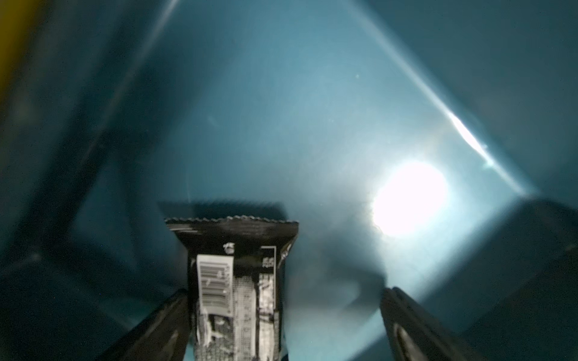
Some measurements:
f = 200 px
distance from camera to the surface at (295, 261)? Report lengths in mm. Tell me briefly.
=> The distance between the lens and the surface at (295, 261) is 102 mm.
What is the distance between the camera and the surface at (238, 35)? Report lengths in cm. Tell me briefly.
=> The surface at (238, 35) is at a depth of 8.0 cm.
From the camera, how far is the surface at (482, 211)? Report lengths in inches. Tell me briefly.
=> Relative to the camera, the surface at (482, 211) sits at a depth of 3.5 in.
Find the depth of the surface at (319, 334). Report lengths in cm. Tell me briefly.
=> The surface at (319, 334) lies at roughly 10.7 cm from the camera.
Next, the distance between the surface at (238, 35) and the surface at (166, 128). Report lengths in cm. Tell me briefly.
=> Going straight from the surface at (238, 35) to the surface at (166, 128) covers 5.0 cm.
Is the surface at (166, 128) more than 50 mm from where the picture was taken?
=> Yes
